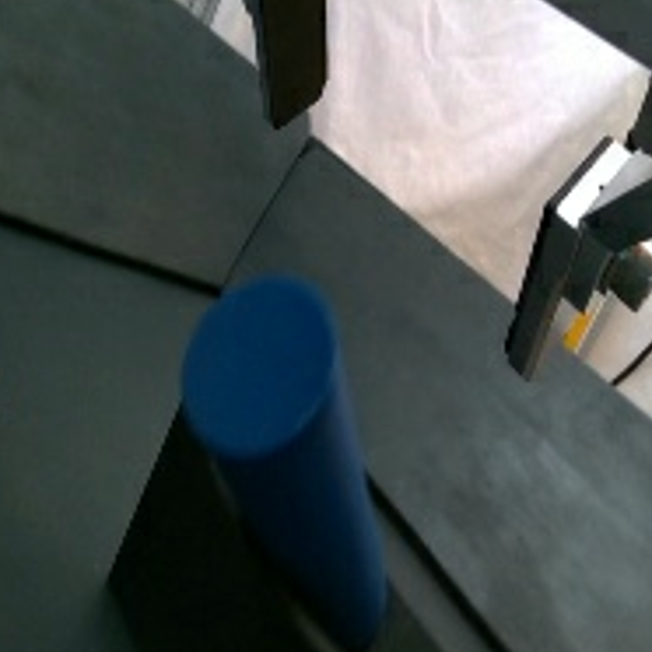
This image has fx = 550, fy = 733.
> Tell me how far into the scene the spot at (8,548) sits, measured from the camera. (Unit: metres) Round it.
0.21 m or so.
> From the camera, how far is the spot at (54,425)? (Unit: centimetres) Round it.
27 cm, roughly.
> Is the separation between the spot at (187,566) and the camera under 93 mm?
No
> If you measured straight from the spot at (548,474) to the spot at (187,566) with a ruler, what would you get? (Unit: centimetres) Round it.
I get 30 cm.
